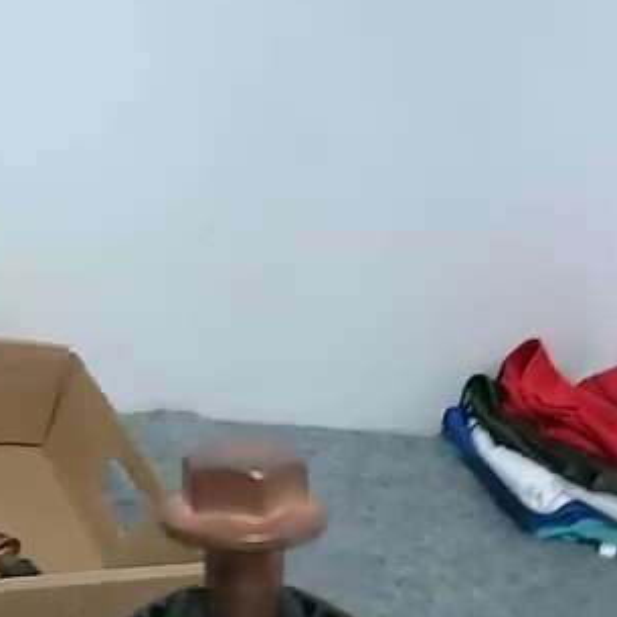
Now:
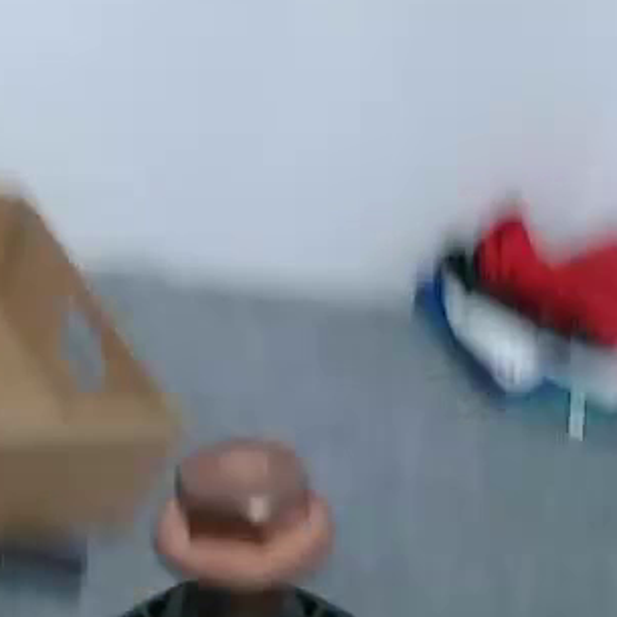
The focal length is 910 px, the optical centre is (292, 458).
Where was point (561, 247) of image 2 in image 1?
[581, 375]
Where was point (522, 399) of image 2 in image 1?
[552, 521]
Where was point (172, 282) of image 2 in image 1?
[207, 423]
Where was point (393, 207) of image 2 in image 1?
[415, 345]
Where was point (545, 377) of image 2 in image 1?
[573, 500]
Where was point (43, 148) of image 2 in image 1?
[87, 309]
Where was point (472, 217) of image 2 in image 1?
[492, 351]
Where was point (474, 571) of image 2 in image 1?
out of view
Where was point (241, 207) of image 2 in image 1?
[271, 352]
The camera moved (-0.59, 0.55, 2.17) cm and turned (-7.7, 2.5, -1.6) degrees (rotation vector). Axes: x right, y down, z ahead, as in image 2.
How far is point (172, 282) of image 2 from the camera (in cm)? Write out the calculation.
In image 1: (207, 423)
Lens distortion: small
Without the rotation = (207, 423) rotated by (7.7, -2.5, 1.6) degrees = (168, 296)
Shift in y = 296 - 282 = 14 px
Pixels from centre = 296 - 458 = -162 px
Depth = (focal length * move down - pixels from centre * move ahead) / shift = (910 * 0.55 - (-162) * 2.17) / 14 = (500.5 - (-351.54)) / 14 = 852.04 / 14 = 60.9 cm
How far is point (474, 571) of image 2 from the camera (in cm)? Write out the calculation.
In image 1: out of view, so can't triangulate
Depth by eye: about 51.0 cm
